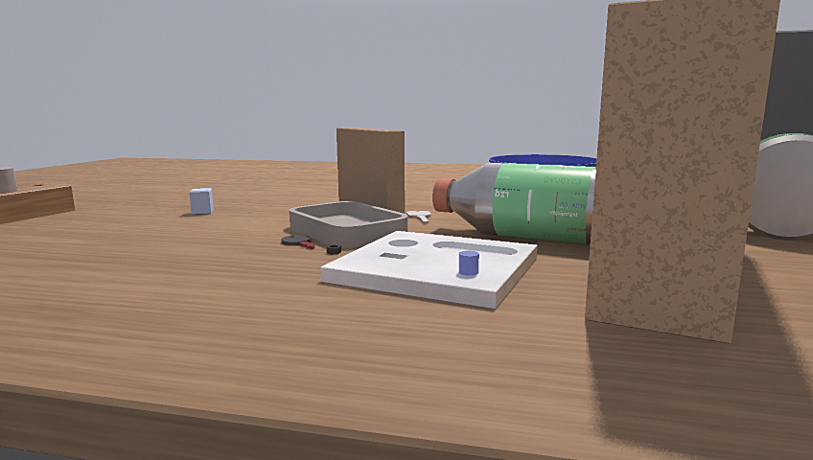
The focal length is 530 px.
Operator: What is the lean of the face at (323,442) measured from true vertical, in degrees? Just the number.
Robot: 0
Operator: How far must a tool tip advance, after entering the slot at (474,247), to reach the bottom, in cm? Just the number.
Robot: 0.4
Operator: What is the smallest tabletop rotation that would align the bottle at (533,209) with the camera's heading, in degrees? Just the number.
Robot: 64
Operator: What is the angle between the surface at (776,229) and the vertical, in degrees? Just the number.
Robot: 1
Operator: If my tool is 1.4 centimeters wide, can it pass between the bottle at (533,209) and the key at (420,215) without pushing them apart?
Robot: yes
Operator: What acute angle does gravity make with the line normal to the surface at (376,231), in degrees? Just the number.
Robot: 90
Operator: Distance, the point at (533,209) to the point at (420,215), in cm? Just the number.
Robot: 14.3
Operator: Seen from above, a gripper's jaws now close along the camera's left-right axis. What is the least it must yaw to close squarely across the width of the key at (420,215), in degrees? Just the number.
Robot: 8
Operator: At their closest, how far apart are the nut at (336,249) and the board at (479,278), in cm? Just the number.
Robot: 2.4
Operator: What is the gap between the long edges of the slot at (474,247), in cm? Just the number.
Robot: 2.2
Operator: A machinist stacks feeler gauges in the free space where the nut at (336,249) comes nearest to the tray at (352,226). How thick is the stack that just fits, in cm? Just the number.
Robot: 1.0
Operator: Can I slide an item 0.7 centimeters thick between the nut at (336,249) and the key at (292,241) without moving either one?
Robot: yes
